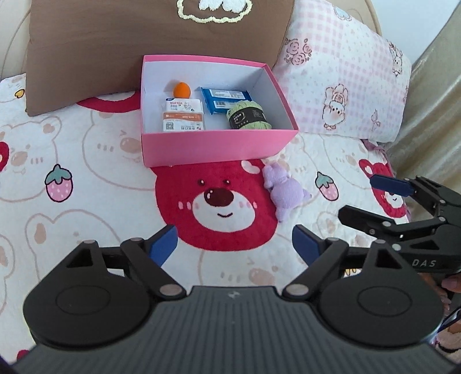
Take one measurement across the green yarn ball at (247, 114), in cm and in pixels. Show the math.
Real span: about 8.3 cm
Opposite edges: (226, 114), (264, 114)
Apparent span = 264 - 226 = 38 px
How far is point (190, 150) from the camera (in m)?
0.363
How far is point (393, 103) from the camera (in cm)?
60.7
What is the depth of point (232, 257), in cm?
35.1
